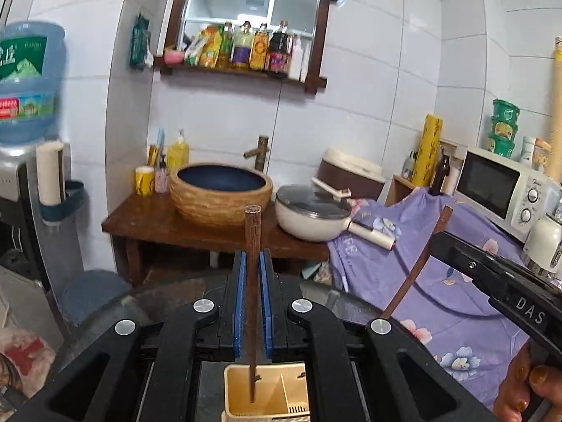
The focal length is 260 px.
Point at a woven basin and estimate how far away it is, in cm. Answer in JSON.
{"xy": [221, 198], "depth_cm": 78.2}
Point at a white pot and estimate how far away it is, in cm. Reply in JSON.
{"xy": [312, 215], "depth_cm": 80.0}
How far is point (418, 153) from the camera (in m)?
1.10
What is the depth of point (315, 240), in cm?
85.2
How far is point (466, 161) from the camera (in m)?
0.81
